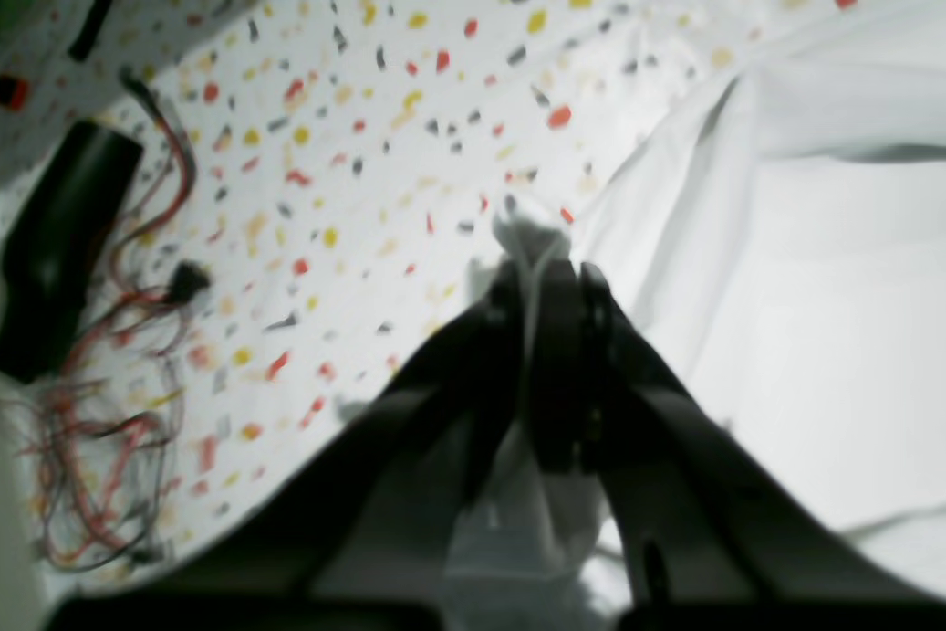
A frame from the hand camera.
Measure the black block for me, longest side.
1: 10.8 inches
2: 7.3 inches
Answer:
2
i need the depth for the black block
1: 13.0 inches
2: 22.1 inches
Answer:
1
